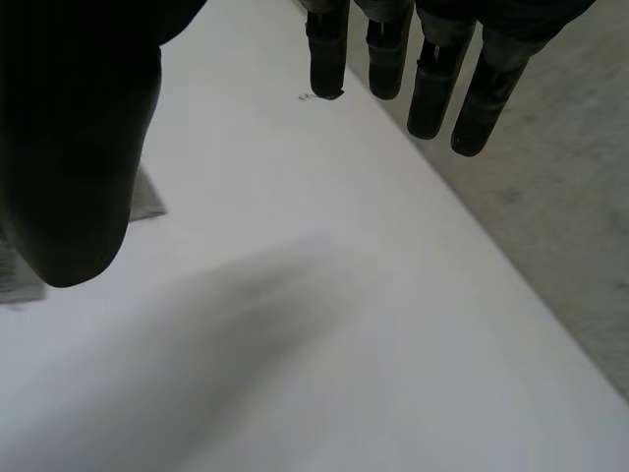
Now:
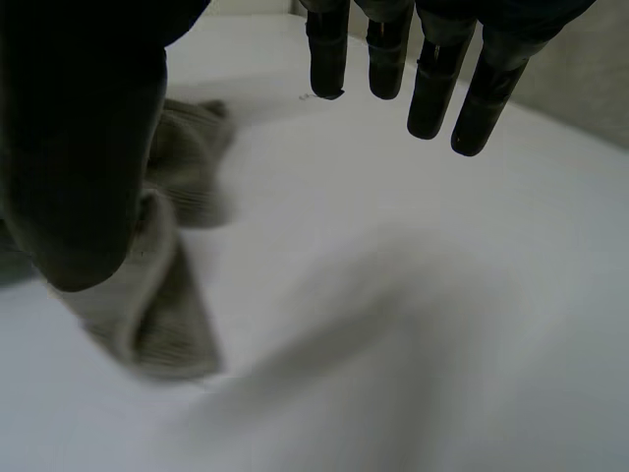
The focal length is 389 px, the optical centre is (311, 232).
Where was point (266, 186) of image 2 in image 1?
[155, 135]
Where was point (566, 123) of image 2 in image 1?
[432, 165]
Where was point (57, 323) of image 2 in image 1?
out of view
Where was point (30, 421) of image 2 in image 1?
out of view
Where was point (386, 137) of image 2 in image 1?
[283, 125]
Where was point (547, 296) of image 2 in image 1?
[345, 297]
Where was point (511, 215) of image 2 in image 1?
[351, 228]
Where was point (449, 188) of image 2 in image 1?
[314, 190]
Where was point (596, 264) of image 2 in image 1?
[391, 283]
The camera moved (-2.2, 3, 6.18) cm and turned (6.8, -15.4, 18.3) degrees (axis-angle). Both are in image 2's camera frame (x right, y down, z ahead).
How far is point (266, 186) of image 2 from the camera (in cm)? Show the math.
In image 1: (155, 135)
Lens distortion: small
Corrected for the turn = (155, 135) rotated by (-6.8, 15.4, -18.3) degrees = (254, 221)
Parallax in y = 221 - 186 = 35 px
Pixels from centre = 221 - 232 = -11 px
Depth = (focal length * move down - pixels from centre * move ahead) / parallax = (389 * 3 - (-11) * 6.18) / 35 = (1167 - (-67.98)) / 35 = 1234.98 / 35 = 35.3 cm
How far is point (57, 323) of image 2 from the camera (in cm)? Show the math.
In image 1: out of view, so can't triangulate
Estimated depth: about 23.0 cm
